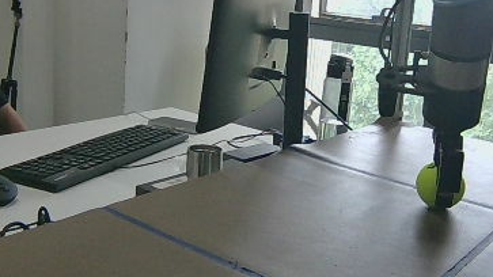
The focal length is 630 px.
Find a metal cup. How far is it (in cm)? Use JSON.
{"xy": [203, 158], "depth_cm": 100.0}
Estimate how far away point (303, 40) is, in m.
1.259
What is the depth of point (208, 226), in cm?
76.6
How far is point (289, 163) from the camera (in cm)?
104.6
